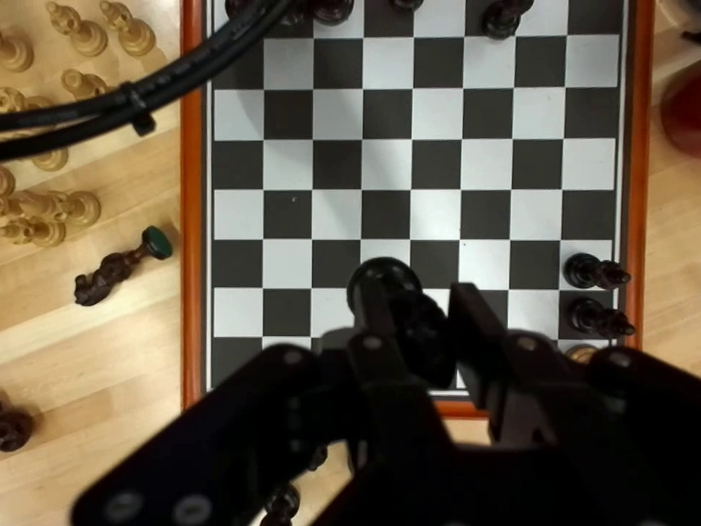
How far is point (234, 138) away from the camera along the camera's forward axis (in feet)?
1.395

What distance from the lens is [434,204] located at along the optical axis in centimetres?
43.1

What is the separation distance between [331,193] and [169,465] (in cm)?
35.5

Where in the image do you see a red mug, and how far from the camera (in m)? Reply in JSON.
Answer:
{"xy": [695, 117], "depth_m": 0.409}

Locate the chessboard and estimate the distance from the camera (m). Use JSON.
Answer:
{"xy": [639, 183], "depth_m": 0.433}

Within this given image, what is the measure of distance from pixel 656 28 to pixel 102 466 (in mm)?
591

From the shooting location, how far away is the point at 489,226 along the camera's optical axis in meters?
0.432

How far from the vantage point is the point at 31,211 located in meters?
0.367

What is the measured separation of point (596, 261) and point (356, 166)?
0.654 ft

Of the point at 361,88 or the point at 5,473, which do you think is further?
the point at 5,473

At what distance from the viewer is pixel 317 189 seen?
429 millimetres

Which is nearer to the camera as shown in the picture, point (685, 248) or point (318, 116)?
point (318, 116)

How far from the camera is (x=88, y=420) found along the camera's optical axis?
1.494 feet

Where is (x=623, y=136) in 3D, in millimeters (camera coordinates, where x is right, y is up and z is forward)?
(214, 99, 431)

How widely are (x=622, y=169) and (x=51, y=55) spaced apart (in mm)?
474

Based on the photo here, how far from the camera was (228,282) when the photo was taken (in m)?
0.431

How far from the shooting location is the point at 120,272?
42.8 centimetres

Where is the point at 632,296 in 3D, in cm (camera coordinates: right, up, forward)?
(22.6, -2.7, 44.2)
